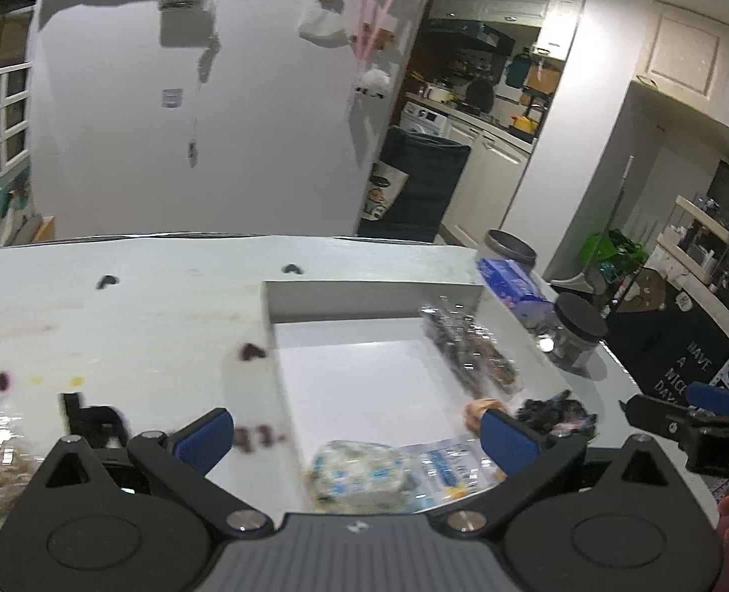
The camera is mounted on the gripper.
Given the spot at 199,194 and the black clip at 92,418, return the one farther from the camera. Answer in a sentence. My answer is the spot at 199,194.
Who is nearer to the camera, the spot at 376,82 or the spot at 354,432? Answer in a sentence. That's the spot at 354,432.
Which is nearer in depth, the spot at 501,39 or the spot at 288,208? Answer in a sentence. The nearer one is the spot at 288,208.
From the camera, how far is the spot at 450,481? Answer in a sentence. The spot at 450,481 sits about 29.5cm away.
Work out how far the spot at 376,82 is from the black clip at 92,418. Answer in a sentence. It comes to 108.0cm.
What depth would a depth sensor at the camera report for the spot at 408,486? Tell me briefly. Somewhere near 24.3cm.
